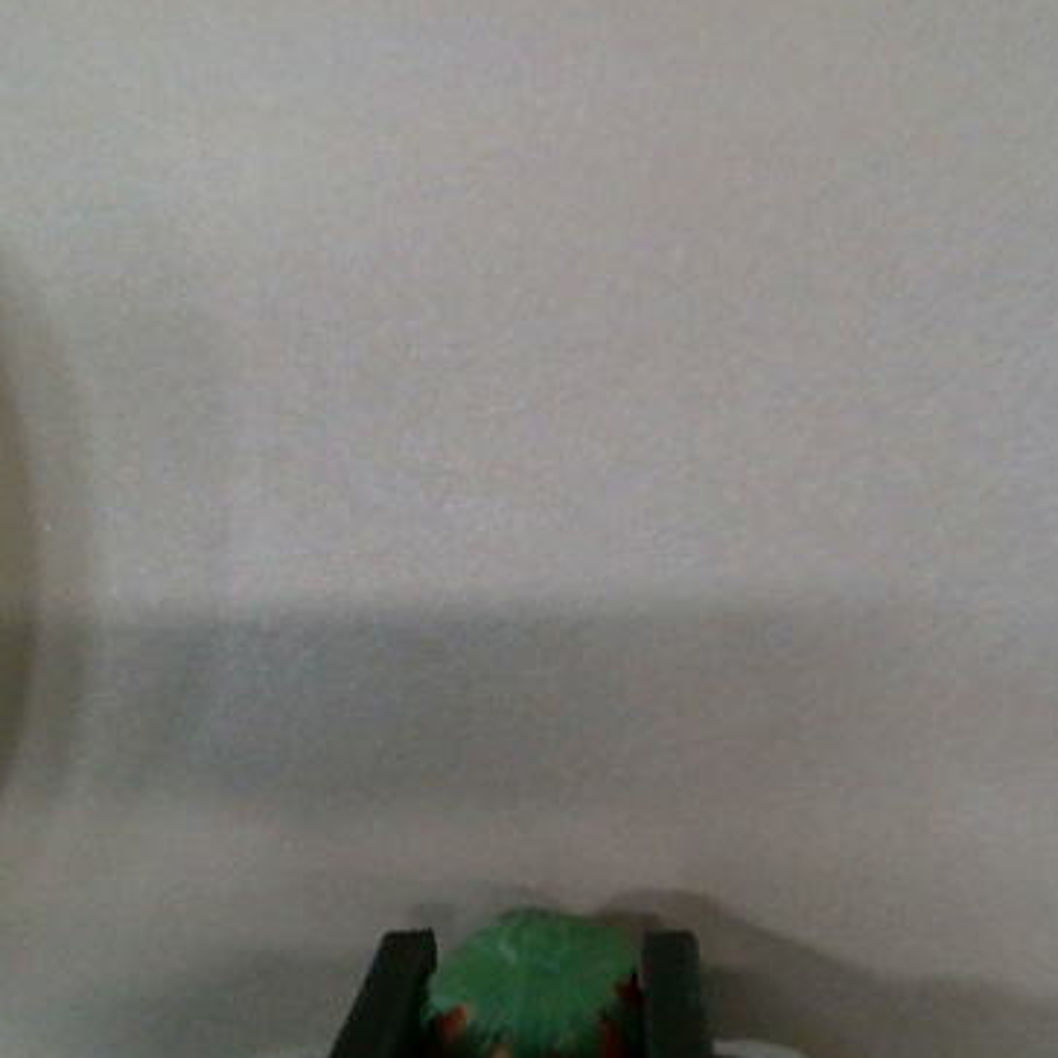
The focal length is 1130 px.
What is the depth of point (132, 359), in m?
0.19
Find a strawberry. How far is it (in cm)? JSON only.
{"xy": [531, 1006], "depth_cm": 13.2}
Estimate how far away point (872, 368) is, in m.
0.16
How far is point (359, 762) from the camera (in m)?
0.18
